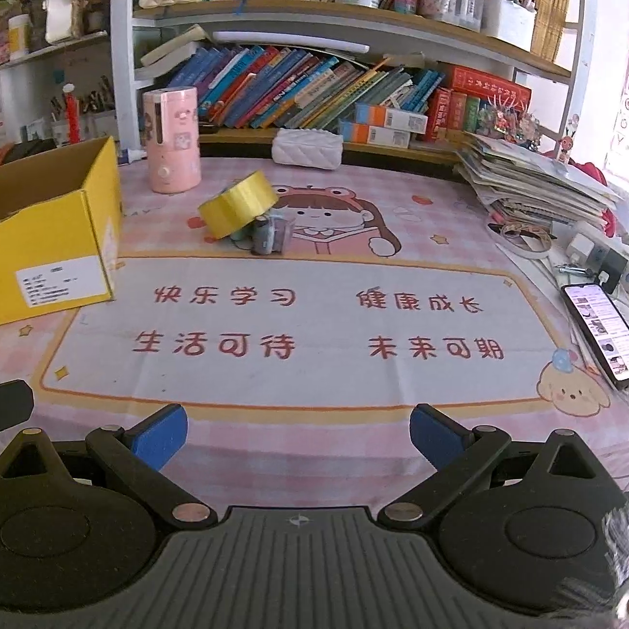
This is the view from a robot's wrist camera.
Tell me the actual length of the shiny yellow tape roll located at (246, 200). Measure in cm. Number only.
8.4
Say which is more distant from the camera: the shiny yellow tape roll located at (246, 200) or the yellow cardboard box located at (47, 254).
shiny yellow tape roll
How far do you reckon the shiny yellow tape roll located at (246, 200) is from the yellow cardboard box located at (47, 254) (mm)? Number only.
210
